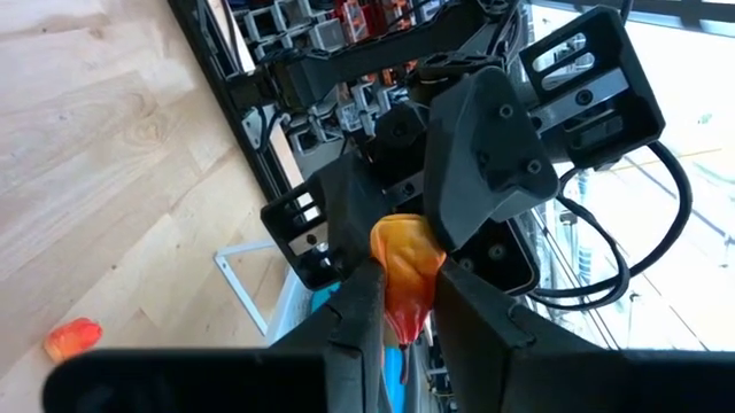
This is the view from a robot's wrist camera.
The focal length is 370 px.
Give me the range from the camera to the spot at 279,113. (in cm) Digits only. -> 59.4
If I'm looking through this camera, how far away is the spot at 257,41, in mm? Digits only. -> 2134
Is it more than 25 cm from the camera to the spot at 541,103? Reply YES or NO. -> NO
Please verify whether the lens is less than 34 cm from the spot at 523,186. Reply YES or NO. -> YES
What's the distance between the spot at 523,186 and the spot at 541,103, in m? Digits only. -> 0.040
